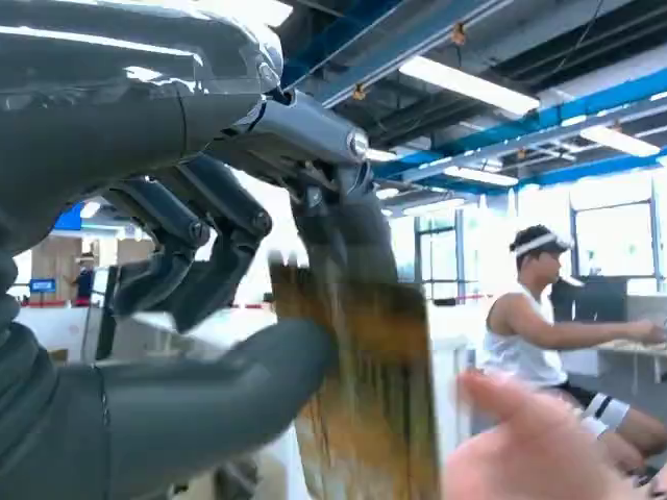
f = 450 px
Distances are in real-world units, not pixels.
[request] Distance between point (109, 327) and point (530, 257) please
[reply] Approximately 1.63 meters
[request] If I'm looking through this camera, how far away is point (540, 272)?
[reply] Approximately 1.90 meters
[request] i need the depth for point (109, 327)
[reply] Approximately 1.02 meters
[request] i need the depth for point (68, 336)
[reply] Approximately 1.26 meters
